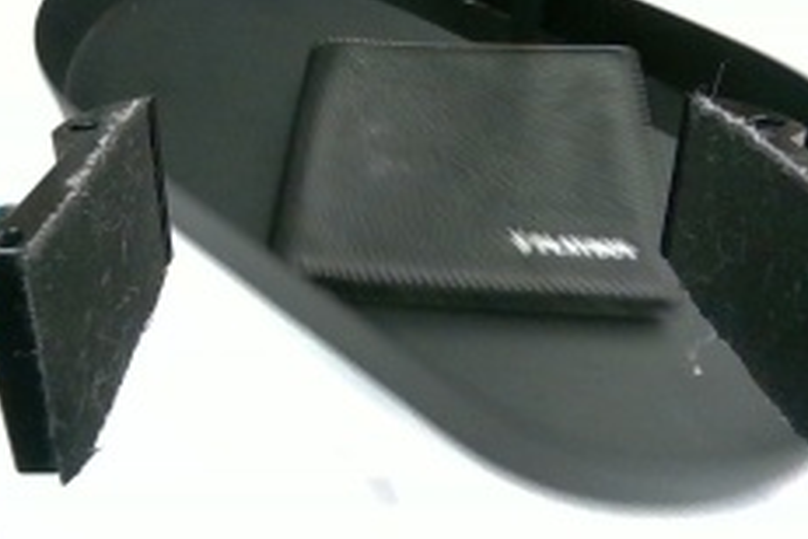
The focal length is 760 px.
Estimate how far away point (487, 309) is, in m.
0.208
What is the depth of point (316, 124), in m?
0.239
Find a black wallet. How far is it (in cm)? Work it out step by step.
Position in the image: (473, 197)
Edge pixels: (285, 175), (656, 181)
Size in pixels = sqrt((656 - 285)^2 + (181 - 175)^2) = 371 px
True size: about 10.9 cm
Depth = focal length * true size / size in pixels = 760 * 10.9 / 371 = 22.3 cm
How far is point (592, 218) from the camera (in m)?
0.214
